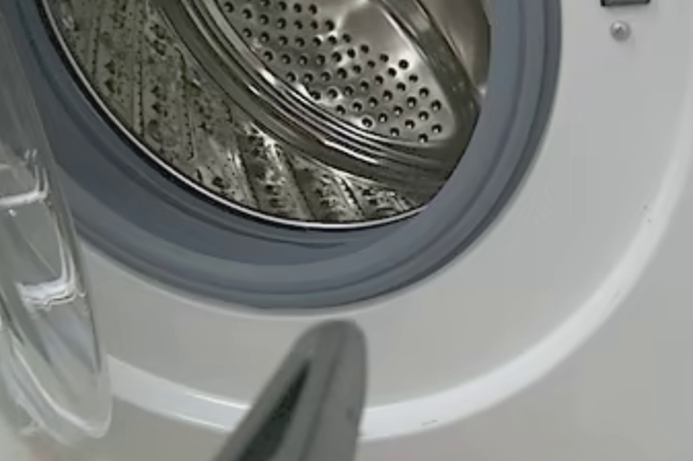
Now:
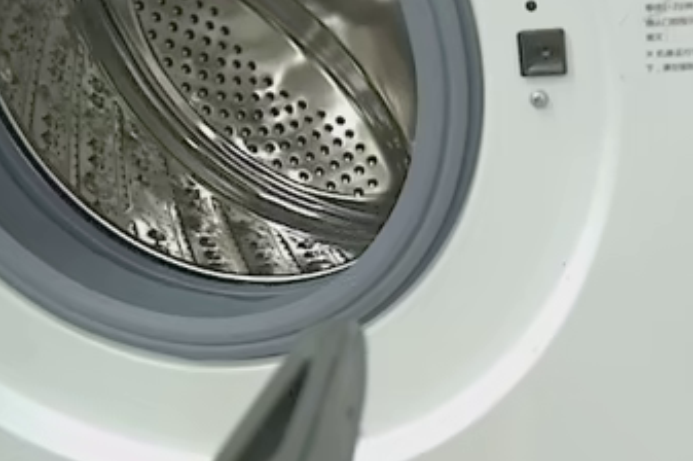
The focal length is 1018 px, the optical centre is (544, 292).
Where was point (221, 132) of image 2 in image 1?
[283, 78]
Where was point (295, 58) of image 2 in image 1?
[356, 0]
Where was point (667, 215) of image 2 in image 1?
out of view
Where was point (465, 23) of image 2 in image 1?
out of view
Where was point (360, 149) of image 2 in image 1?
[424, 93]
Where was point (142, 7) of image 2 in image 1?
out of view
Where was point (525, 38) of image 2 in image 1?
out of view
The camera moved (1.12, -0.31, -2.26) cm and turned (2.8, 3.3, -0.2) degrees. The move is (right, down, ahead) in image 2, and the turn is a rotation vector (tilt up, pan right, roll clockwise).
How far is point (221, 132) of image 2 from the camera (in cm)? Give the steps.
Same point in image 1: (283, 78)
Lens distortion: small
Without the rotation = (283, 78) rotated by (-2.8, -3.3, 0.2) degrees = (223, 125)
Disparity in y = 125 − 132 = -7 px, too small to triangulate
Estimated depth ≈ 94.4 cm
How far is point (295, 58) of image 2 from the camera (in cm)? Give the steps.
Same point in image 1: (356, 0)
Lens distortion: small
Without the rotation = (356, 0) rotated by (-2.8, -3.3, 0.2) degrees = (298, 49)
Disparity in y = 49 − 58 = -9 px, too small to triangulate
Estimated depth ≈ 90.3 cm
